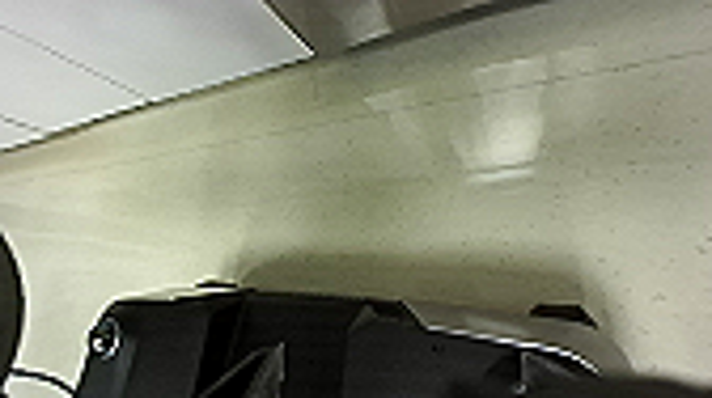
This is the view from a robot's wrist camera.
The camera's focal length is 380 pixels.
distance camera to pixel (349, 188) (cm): 75
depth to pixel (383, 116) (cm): 75
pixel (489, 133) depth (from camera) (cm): 65
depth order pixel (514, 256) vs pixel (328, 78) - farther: pixel (328, 78)
